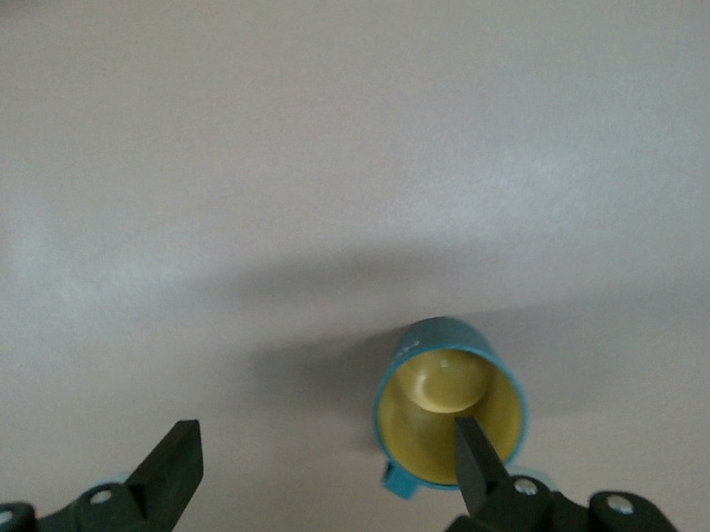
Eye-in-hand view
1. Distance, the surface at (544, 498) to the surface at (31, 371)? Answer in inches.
17.6 in.
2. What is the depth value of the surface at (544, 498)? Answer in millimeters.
100 mm.
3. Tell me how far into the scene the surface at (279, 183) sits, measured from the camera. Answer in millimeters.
335 mm.
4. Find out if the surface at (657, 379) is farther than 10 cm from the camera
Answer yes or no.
Yes.
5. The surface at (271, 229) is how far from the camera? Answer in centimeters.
33.9 cm.
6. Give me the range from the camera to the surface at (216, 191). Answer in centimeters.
34.4 cm.
